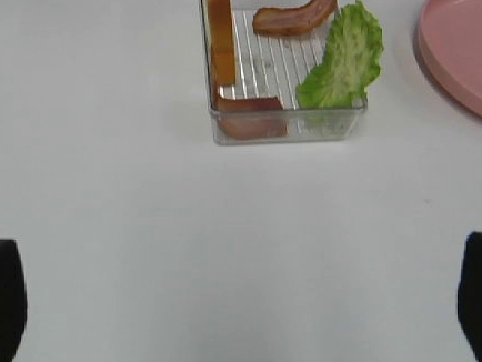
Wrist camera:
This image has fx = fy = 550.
Check whether the lettuce leaf lies right of the TCP. True or false?
True.
find the forward offset of the lettuce leaf from the fingertips along the tool axis
Give it in centimeters. No need to be exact.
36
